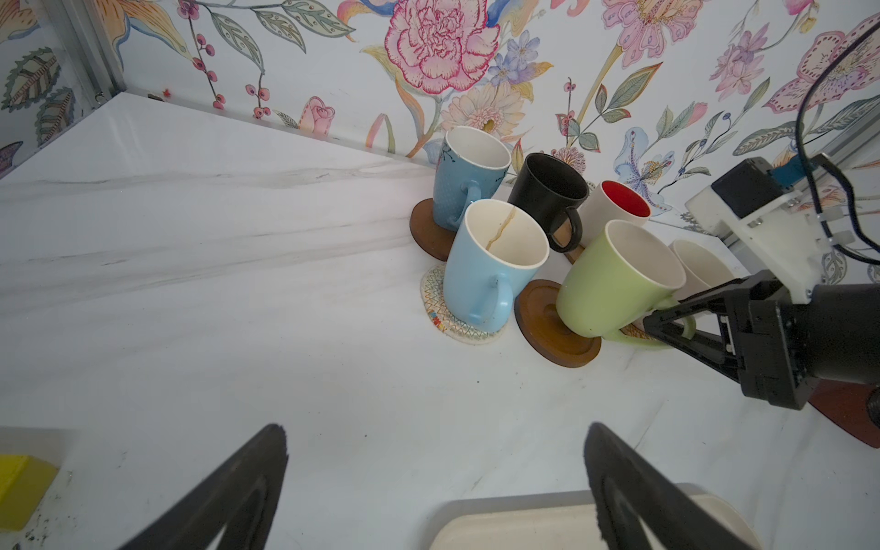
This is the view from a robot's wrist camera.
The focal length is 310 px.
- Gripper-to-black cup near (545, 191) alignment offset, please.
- Right by 0.127 metres; up by 0.000 metres.
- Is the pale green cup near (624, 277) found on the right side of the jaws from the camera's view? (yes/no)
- Yes.
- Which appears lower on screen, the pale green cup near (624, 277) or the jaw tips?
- The jaw tips.
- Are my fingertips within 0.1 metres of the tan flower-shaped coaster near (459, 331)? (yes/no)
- No.
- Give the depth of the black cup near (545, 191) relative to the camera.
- 0.359 metres.
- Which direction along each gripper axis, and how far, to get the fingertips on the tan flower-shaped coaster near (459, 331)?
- Right by 0.025 metres; down by 0.113 metres; forward by 0.198 metres.
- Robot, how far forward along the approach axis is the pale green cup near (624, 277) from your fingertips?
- 0.175 metres.
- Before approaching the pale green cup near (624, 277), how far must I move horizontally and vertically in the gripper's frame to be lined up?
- Right by 0.165 metres; down by 0.041 metres.
